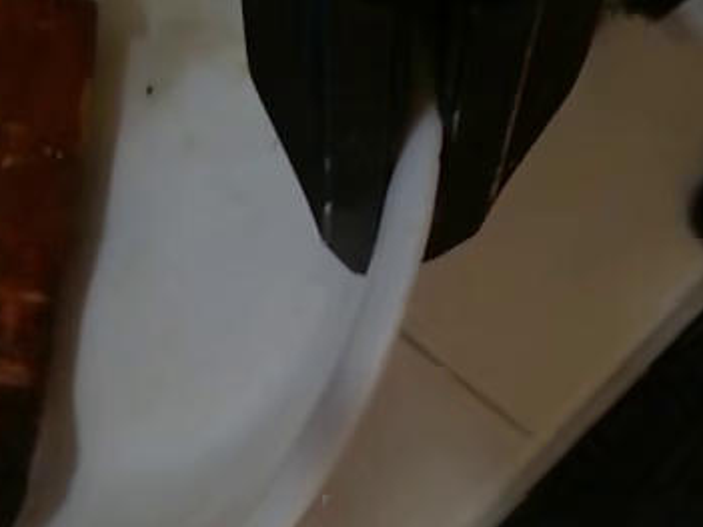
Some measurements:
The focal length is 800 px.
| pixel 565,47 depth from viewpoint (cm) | 8 |
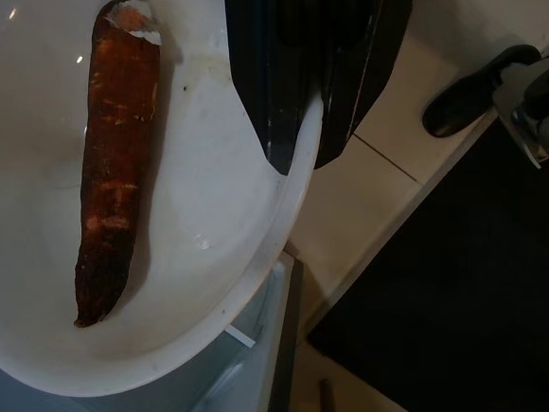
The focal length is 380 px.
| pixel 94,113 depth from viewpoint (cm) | 16 |
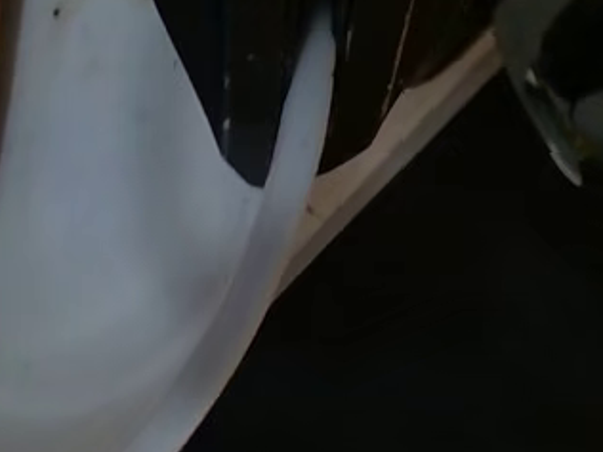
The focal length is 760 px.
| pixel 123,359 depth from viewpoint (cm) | 12 |
